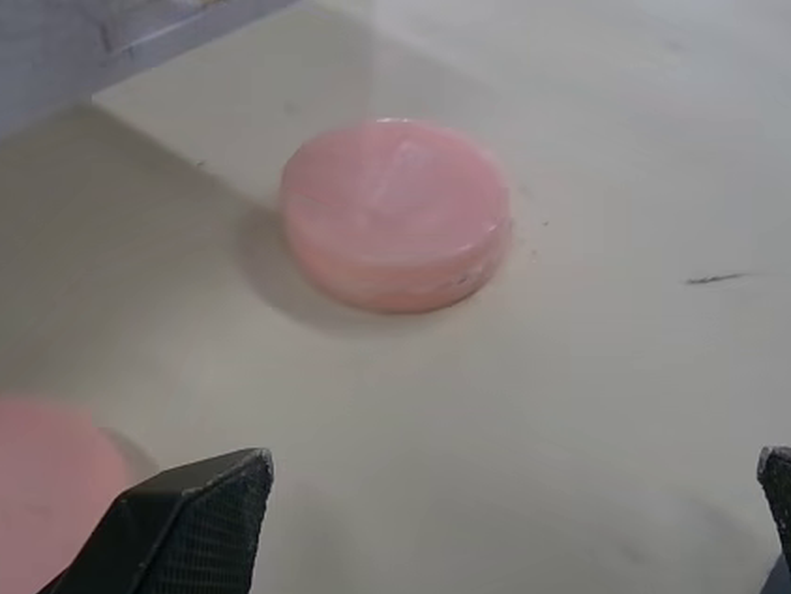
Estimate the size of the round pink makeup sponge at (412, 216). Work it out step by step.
Actual size ≈ 5.3 cm
Endpoints: (283, 216), (508, 216)
Apparent size = 508 − 283 = 225 px
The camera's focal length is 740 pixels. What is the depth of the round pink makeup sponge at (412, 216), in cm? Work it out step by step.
Distance = focal length × actual size / apparent size = 740 × 5.3 / 225 = 17.4 cm
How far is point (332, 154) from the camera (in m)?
0.19
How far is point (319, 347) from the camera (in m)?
0.16
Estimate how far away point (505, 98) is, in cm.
22.0
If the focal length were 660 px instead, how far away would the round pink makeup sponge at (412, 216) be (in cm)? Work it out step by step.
Distance = focal length × actual size / apparent size = 660 × 5.3 / 225 = 15.5 cm
